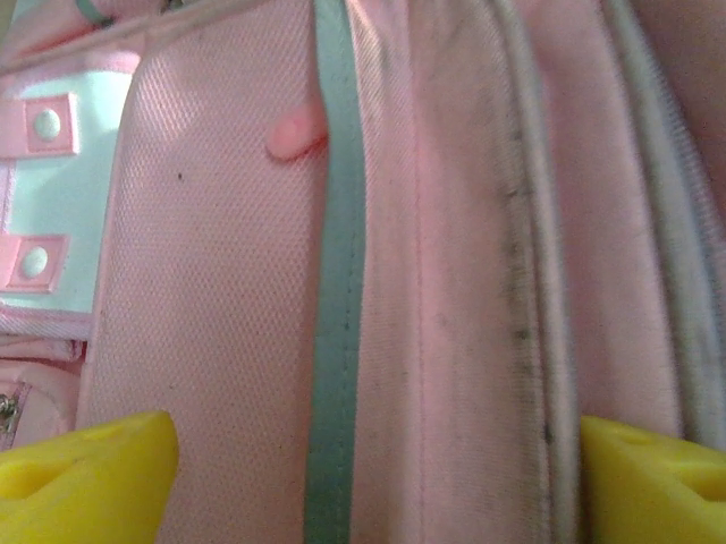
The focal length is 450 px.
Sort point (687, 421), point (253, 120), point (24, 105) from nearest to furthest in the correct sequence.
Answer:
point (687, 421) < point (253, 120) < point (24, 105)

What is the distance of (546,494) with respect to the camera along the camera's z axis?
8.0cm

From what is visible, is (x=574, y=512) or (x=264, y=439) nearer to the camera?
(x=574, y=512)

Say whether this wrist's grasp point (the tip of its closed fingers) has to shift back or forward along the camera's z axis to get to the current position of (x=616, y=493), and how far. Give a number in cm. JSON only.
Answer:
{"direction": "back", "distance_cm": 2.0}

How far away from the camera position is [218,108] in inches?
5.45

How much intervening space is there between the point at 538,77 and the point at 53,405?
0.603ft

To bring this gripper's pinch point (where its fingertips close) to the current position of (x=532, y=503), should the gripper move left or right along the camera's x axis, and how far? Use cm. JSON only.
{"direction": "right", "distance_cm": 3.0}

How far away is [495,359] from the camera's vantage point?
3.60 inches

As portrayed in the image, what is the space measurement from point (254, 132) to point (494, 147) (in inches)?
2.78

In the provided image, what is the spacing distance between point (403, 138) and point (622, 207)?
0.162 feet

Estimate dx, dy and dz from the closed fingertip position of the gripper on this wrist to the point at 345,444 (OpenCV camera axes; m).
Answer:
(-0.005, 0.002, 0.002)

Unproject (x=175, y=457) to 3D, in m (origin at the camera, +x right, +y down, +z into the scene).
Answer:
(-0.039, 0.038, 0.093)

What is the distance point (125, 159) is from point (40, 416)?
0.097 m

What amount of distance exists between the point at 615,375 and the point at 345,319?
0.055 metres

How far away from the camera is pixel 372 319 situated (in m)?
0.100

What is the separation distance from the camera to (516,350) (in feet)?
0.289

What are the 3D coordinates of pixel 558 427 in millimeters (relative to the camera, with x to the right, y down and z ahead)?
(36, 28, 81)

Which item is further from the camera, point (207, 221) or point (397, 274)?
point (207, 221)

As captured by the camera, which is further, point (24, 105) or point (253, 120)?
point (24, 105)

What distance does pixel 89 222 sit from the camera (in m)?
0.175

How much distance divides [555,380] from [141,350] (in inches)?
4.62

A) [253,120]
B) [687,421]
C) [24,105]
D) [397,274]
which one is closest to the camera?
[687,421]

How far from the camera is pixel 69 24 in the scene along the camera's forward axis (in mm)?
240

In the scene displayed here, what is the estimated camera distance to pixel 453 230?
0.101 m

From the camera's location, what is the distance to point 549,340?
0.084 m

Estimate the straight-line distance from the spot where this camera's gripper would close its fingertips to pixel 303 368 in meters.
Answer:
0.027

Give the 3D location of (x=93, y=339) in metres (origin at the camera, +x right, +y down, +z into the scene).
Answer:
(-0.090, 0.022, 0.150)
